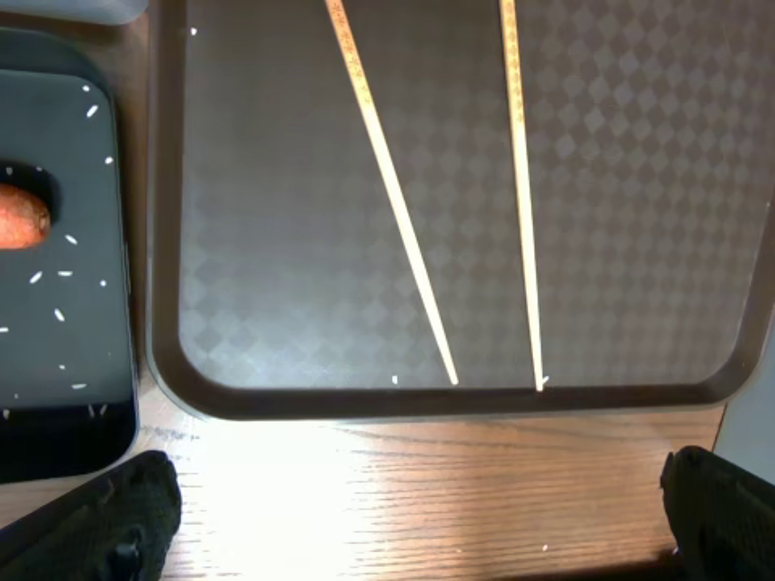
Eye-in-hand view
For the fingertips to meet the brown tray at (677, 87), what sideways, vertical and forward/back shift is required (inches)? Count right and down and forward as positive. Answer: +6, -2, +11
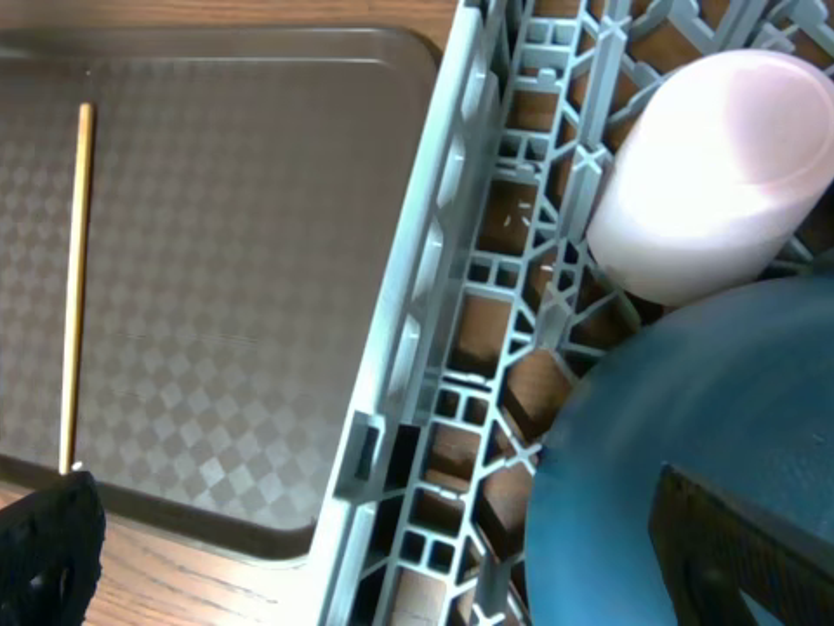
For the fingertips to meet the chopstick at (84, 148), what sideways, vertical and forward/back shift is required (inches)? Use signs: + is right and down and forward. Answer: -7, -1, +12
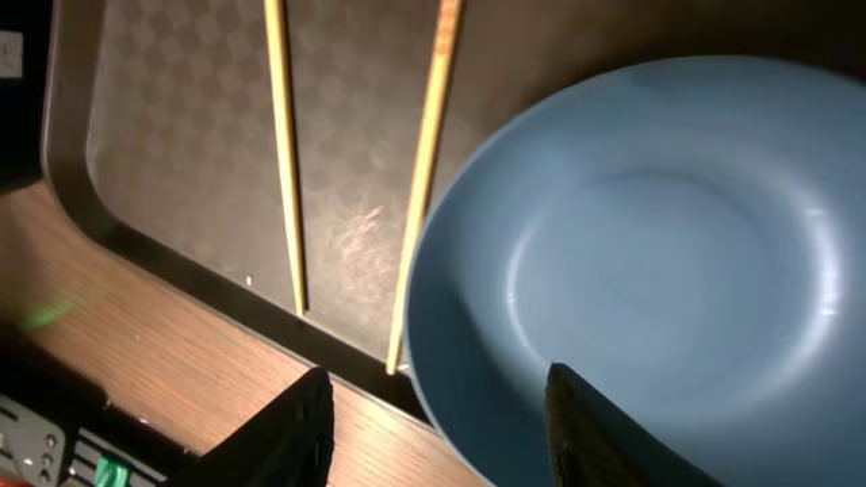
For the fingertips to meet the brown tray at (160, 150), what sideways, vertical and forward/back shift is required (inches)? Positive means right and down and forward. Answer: -6, -1, +7
